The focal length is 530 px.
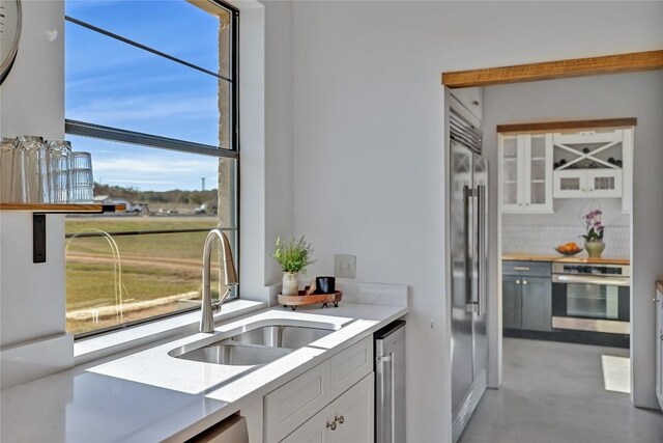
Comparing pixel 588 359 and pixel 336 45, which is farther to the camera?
pixel 588 359

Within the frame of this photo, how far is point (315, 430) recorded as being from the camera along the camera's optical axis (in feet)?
5.99

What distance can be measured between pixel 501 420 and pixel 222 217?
2.29 metres

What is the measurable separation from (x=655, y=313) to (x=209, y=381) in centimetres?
327

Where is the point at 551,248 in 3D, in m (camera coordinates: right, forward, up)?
(2.57, 6.18, -0.32)

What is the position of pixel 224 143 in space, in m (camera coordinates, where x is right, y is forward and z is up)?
(-0.55, 2.71, 0.40)

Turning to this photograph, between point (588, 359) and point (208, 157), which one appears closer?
point (208, 157)

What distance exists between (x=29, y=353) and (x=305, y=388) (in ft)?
2.74

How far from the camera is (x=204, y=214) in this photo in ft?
8.33

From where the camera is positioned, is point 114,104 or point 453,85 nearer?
point 114,104

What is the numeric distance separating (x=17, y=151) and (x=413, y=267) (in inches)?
73.6

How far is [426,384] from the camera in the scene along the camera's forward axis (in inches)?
107

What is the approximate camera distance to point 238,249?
2764mm

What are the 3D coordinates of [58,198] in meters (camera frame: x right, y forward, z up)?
(-0.78, 1.50, 0.06)

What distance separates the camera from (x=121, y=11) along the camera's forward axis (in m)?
2.05

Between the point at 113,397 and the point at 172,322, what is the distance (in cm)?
82

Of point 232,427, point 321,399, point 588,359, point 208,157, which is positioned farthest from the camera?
point 588,359

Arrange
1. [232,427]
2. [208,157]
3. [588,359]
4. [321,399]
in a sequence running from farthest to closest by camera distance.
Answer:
[588,359] > [208,157] > [321,399] > [232,427]

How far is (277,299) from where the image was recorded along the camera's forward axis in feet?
9.07

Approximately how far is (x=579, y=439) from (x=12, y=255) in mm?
3200

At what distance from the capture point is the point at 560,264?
5.46 m

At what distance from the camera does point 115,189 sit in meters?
2.01

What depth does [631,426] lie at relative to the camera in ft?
11.1
